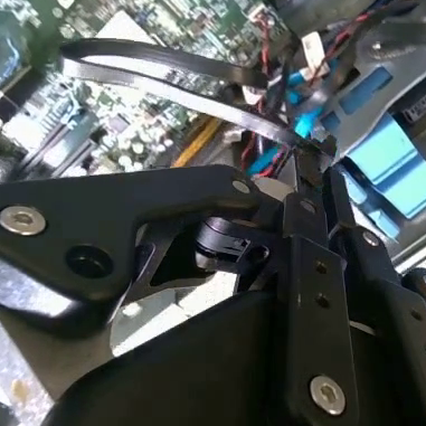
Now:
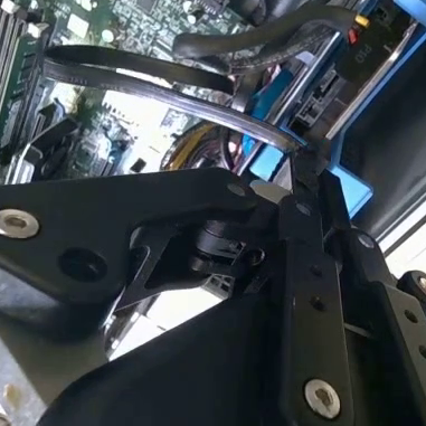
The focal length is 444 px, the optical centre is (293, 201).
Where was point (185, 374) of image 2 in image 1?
on the gripper
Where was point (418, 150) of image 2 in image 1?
out of view
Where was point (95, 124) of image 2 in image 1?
[51, 79]
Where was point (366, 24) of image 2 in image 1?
out of view
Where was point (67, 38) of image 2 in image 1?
out of view
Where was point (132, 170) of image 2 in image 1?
[87, 140]
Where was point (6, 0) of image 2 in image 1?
out of view
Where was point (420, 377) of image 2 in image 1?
on the gripper
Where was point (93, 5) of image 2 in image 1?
out of view
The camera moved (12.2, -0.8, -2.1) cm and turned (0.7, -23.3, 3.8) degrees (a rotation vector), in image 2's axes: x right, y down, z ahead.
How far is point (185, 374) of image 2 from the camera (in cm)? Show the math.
Same point in image 1: it moves with the camera, so can't triangulate
Estimated depth ≈ 6.6 cm
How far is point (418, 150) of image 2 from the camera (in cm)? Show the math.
Same point in image 1: out of view, so can't triangulate
Estimated depth ≈ 22.1 cm
